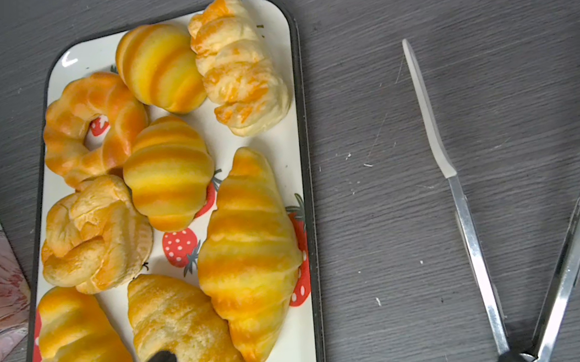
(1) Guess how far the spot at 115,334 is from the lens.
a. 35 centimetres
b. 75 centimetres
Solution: a
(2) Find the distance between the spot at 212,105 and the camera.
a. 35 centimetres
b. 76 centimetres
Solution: a
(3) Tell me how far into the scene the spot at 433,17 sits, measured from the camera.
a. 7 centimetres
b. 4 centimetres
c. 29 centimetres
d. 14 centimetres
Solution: c
